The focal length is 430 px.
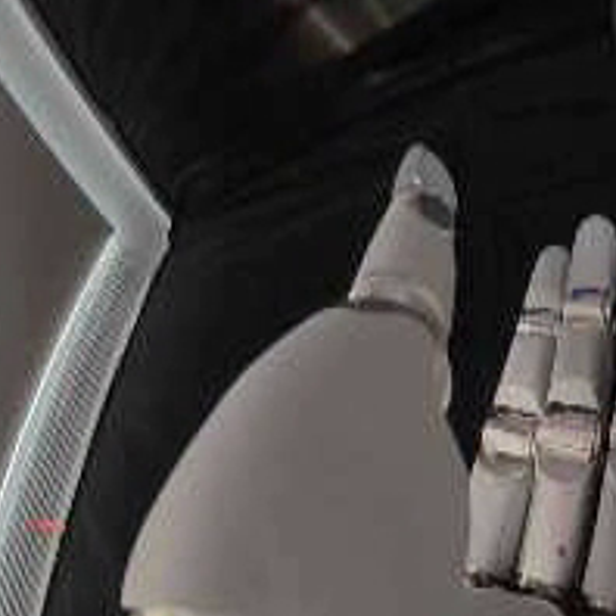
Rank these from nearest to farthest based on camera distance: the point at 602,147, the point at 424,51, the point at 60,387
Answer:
the point at 602,147 → the point at 424,51 → the point at 60,387

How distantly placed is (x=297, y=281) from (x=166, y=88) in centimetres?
73.8

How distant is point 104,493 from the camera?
1.335 meters

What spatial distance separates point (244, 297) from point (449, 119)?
2.242 ft

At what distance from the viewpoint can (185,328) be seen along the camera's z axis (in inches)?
53.69

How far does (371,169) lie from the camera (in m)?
1.113

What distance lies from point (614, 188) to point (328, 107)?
2.749 ft

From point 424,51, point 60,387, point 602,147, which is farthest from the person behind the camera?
point 60,387

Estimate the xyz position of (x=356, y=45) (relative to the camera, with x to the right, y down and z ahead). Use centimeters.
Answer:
(10.5, -56.9, 107.0)

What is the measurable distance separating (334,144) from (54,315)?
1.078m

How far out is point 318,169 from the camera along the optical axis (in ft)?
4.123

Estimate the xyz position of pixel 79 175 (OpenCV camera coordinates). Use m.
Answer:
(-0.851, -0.381, 1.459)

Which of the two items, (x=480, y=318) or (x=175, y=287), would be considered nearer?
(x=480, y=318)

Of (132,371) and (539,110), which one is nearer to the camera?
(539,110)

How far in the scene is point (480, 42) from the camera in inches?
37.76

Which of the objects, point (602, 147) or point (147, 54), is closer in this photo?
point (602, 147)

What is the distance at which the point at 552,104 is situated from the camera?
2.746 feet

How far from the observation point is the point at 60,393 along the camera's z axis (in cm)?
142.5

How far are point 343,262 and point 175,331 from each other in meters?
0.655

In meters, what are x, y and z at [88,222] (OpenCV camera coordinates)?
(-0.820, -0.252, 1.498)

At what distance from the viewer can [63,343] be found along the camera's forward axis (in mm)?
1437

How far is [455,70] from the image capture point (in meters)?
1.023

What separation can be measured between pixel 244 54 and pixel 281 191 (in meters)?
0.355
